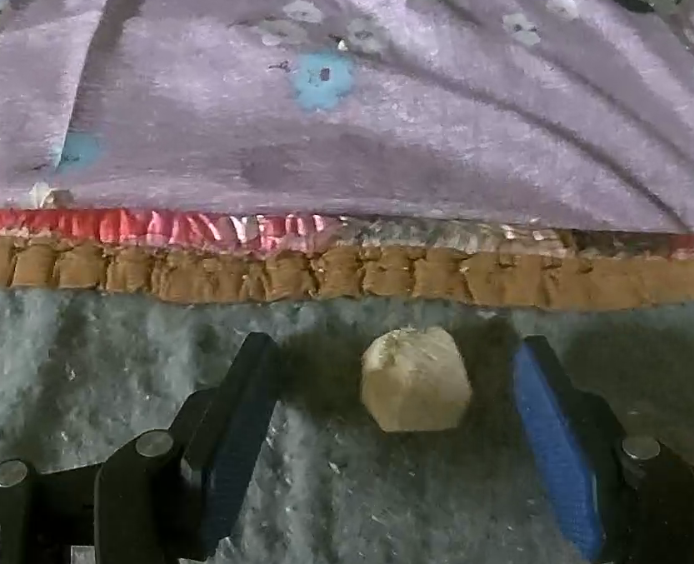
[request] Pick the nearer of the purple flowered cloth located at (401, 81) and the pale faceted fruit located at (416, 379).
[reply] The pale faceted fruit is closer.
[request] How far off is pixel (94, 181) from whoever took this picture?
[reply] I'd estimate 14.6 cm.
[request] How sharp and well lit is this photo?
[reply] Dim and slightly soft
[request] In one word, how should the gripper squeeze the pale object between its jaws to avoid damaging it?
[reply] Gently
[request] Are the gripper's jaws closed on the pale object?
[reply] No, they are open
